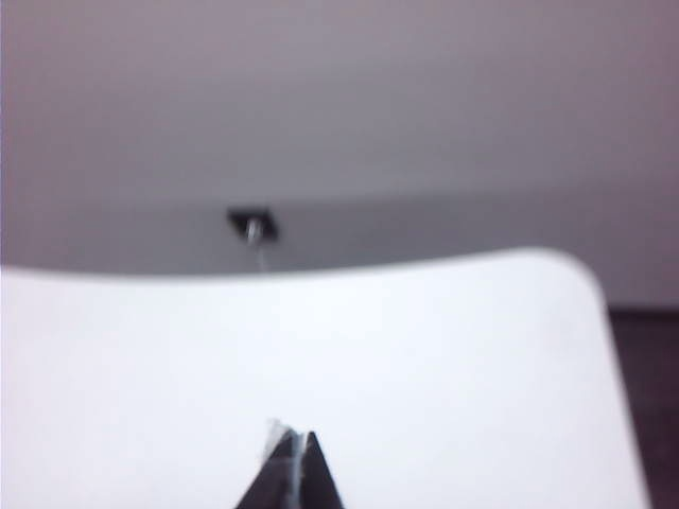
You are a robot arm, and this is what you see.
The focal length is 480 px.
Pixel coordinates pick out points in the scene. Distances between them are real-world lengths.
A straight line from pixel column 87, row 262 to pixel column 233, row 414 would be 38.5 inches long.
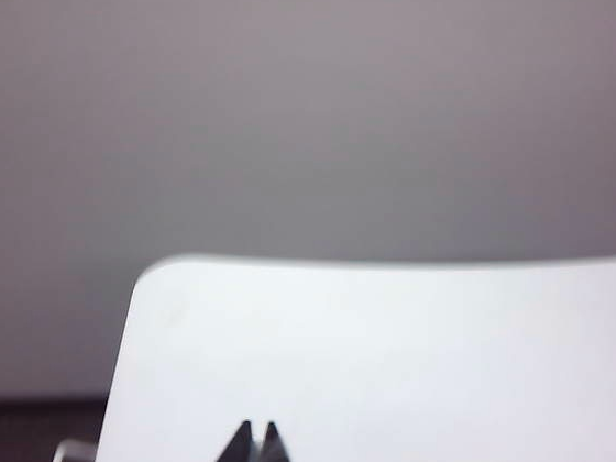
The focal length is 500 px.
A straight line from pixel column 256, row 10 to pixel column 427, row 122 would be 12.1 inches long.
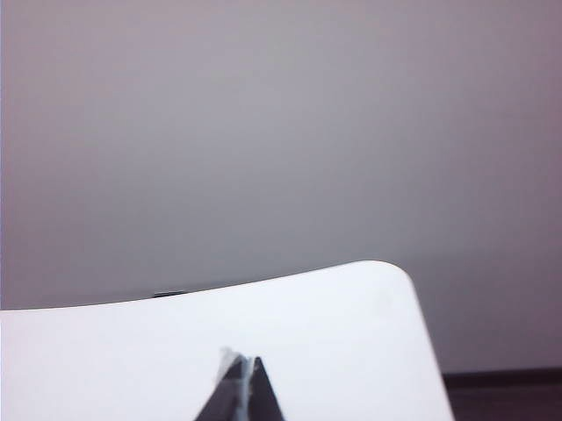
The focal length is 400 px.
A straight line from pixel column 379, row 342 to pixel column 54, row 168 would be 29.7 inches long.
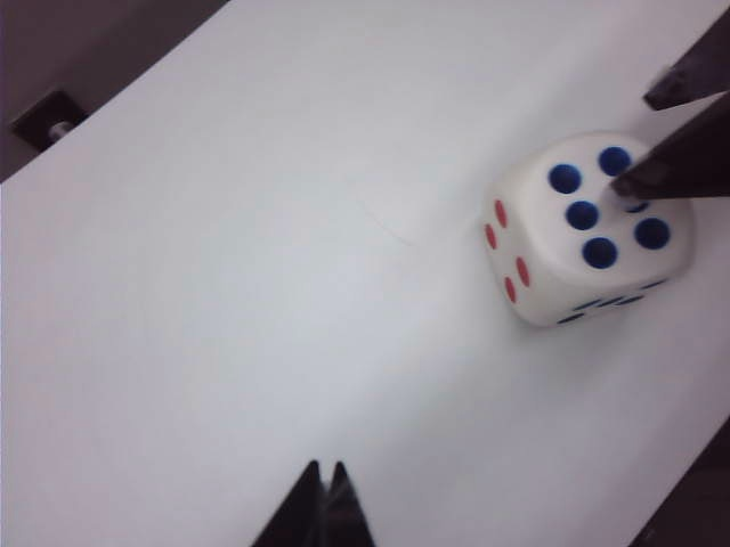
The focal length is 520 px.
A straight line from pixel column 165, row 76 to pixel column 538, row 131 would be 10.5 inches long.
